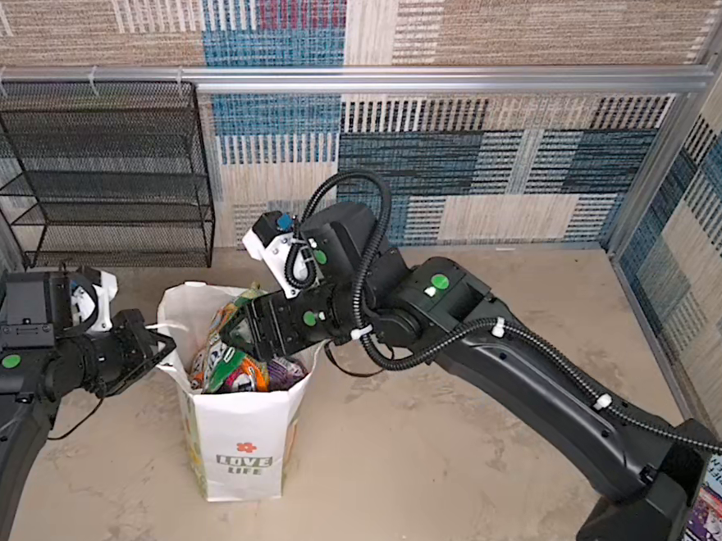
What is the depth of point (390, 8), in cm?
91.4
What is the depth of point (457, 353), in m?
0.513
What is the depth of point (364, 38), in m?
0.951
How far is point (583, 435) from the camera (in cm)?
48.1
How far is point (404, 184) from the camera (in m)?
1.174
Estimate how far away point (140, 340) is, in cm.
68.7
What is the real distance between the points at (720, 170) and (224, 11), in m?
0.804
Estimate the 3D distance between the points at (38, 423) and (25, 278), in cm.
14.6
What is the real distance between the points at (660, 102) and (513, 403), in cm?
81.6
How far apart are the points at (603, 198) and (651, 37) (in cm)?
32.7
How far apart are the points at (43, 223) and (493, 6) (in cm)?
85.7
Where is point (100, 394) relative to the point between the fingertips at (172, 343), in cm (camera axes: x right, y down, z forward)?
-7.1, 5.6, -6.6
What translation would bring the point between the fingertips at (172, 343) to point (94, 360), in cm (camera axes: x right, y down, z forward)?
-5.6, 1.1, -13.4
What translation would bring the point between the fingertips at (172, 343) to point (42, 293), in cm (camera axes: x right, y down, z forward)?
-8.6, -5.8, -19.7
